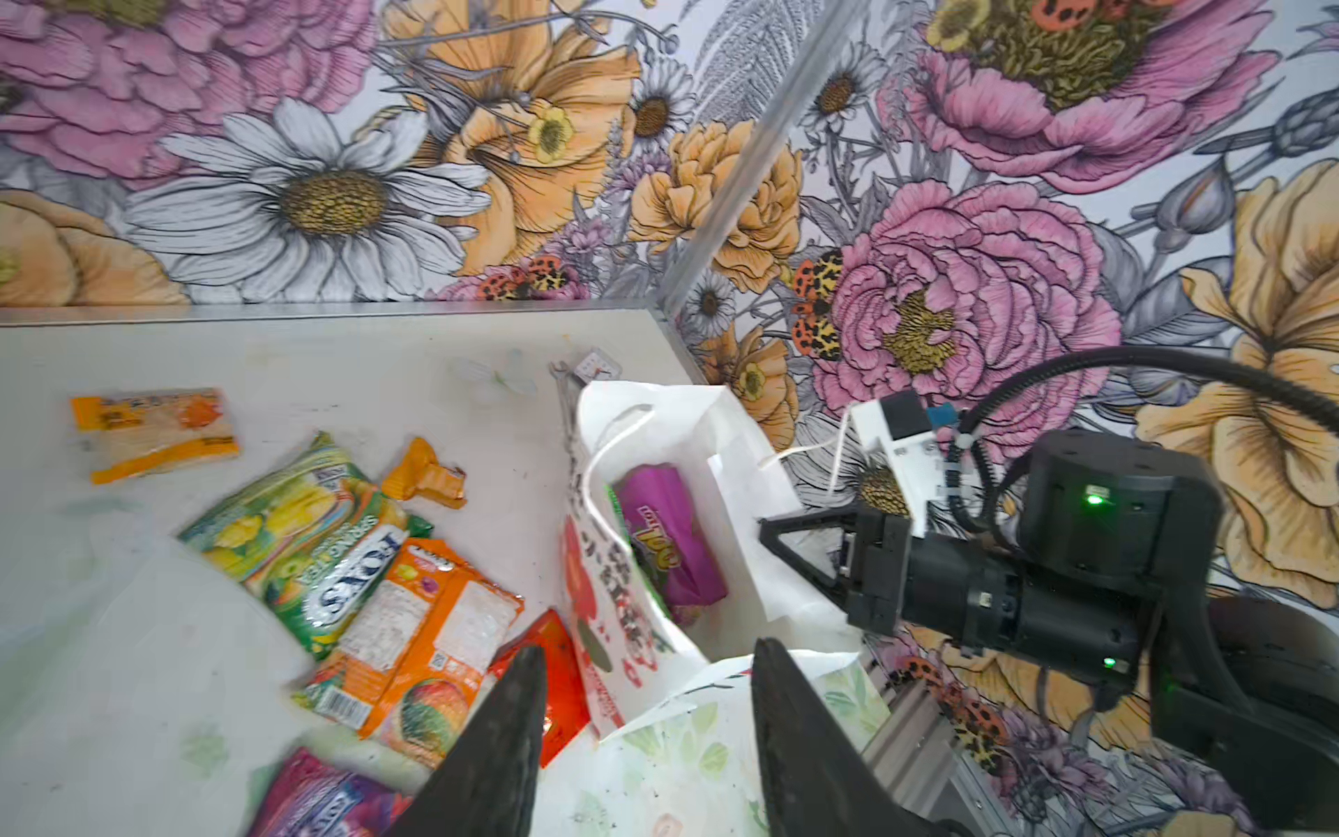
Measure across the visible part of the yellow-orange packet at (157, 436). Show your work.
Real span ≈ 7.0 cm
Edges: (149, 392), (164, 472)
Span in the image = √((164 - 149)² + (472 - 392)²) = 81 px
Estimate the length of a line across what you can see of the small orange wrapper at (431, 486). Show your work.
Real span ≈ 7.9 cm
Edges: (399, 463), (462, 508)
Span in the image = √((462 - 399)² + (508 - 463)²) = 77 px
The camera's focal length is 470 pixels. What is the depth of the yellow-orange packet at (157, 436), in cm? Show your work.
Distance = focal length × real span / span in the image = 470 × 7.0 / 81 = 40.6 cm
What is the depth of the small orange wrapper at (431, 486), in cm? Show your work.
Distance = focal length × real span / span in the image = 470 × 7.9 / 77 = 48.2 cm
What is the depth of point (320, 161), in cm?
48.7
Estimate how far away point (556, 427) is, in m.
0.645
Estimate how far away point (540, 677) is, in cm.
8.4
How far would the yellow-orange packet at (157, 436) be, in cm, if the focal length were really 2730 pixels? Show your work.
Distance = focal length × real span / span in the image = 2730 × 7.0 / 81 = 235.9 cm
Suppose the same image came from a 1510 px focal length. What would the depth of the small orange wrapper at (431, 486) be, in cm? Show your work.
Distance = focal length × real span / span in the image = 1510 × 7.9 / 77 = 154.9 cm
